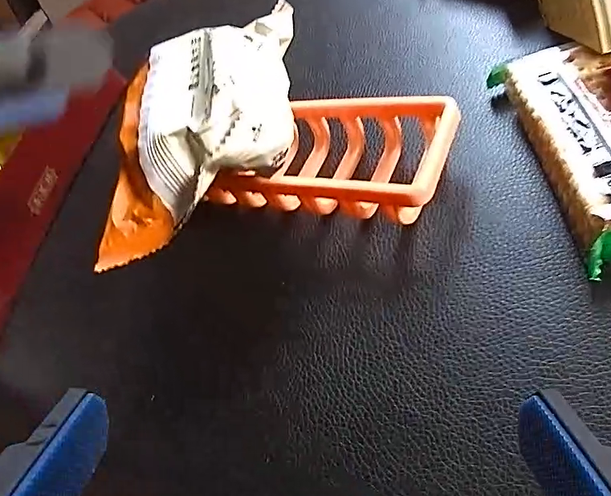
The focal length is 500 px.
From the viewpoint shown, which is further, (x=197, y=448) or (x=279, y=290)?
(x=279, y=290)

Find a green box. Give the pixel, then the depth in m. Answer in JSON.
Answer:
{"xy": [603, 6], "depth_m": 0.144}

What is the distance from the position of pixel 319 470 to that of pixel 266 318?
0.065m

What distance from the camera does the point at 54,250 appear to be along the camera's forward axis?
29.2cm

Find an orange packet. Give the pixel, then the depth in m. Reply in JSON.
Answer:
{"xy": [129, 214], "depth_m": 0.174}

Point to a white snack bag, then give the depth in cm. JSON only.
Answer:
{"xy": [217, 110], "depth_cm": 15.6}

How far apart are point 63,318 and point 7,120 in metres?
0.134

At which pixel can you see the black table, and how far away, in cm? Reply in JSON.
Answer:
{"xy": [314, 367], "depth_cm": 17.0}

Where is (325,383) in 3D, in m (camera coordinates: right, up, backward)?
(0.007, -0.046, -0.164)

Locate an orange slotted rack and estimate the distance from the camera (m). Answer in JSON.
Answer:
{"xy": [354, 158], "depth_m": 0.203}

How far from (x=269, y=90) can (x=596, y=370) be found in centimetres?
14.3

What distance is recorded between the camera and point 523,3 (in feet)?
0.747

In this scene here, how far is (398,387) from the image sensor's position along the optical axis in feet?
0.499

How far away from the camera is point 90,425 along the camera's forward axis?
0.103 metres

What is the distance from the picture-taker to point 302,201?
0.645ft

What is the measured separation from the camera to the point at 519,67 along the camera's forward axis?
0.178 meters

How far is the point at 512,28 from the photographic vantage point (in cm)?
22.0

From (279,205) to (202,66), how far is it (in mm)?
70

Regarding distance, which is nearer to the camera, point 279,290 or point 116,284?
point 279,290

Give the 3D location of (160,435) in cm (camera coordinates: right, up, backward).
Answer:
(-5.8, -7.5, -18.2)

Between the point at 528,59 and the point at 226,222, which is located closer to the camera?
the point at 528,59

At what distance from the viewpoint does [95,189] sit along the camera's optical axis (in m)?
0.311
